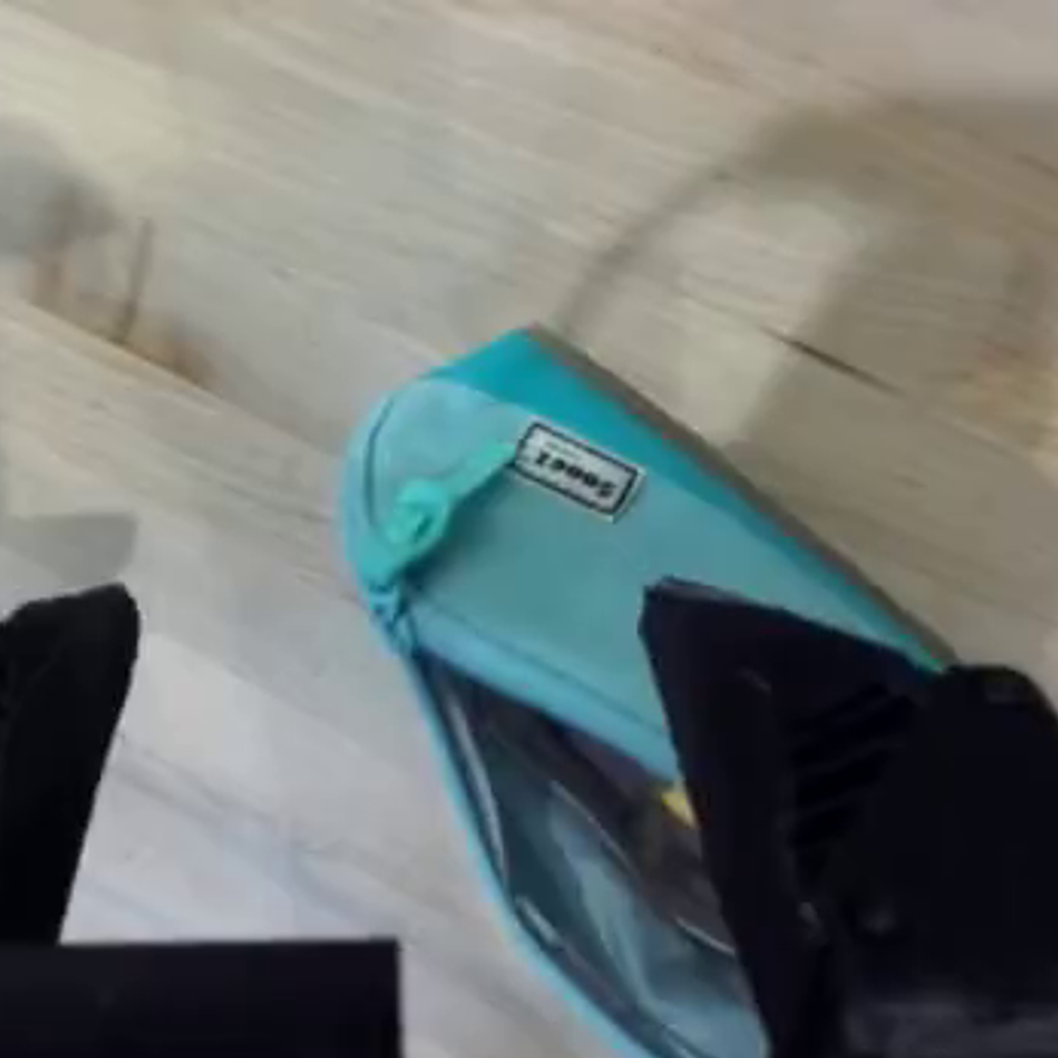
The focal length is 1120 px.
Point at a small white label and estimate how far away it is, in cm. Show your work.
Position in the image: (556, 461)
Opposite edges: (523, 443), (629, 496)
Span in the image = √((629 − 523)² + (496 − 443)²) = 119 px
Real span ≈ 3.1 cm
Depth = focal length × real span / span in the image = 1120 × 3.1 / 119 = 29.2 cm
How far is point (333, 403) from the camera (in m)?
0.367
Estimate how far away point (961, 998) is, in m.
0.084
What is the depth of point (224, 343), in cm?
37.6
